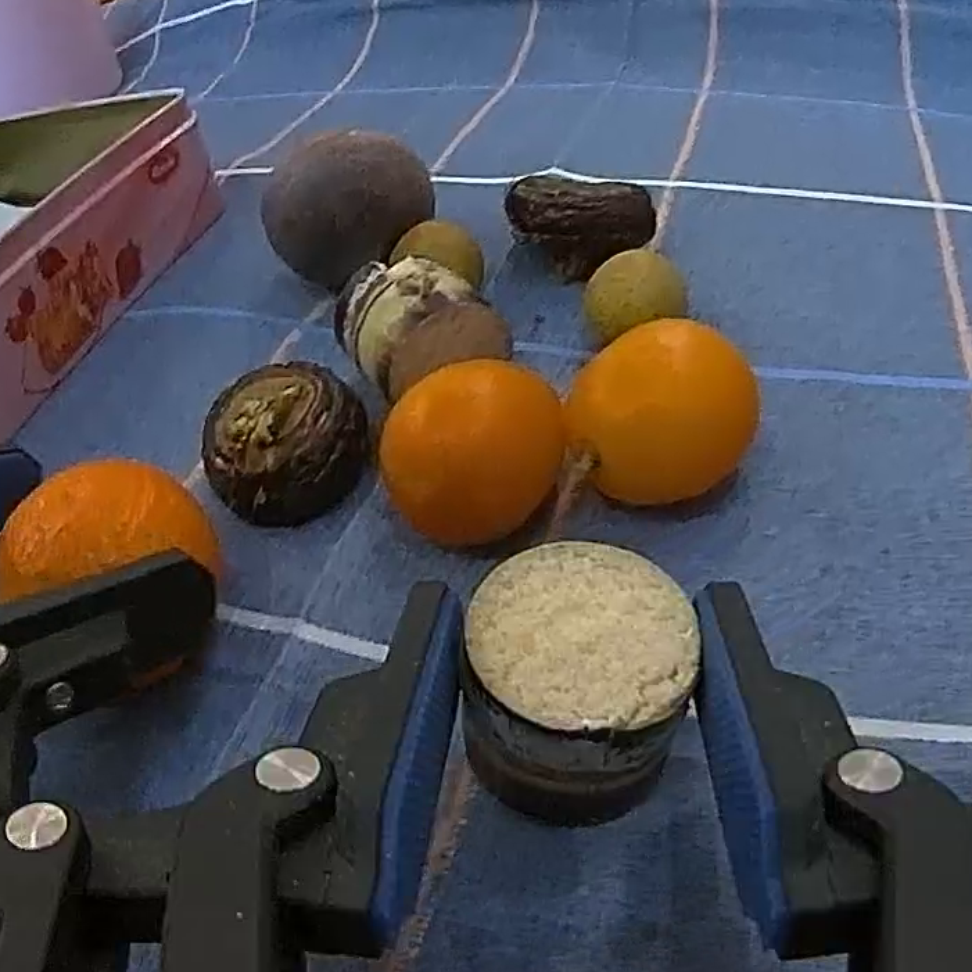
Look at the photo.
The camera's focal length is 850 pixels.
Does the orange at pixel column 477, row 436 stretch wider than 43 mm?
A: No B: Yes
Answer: A
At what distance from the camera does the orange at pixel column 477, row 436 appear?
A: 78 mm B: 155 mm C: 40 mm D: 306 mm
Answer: B
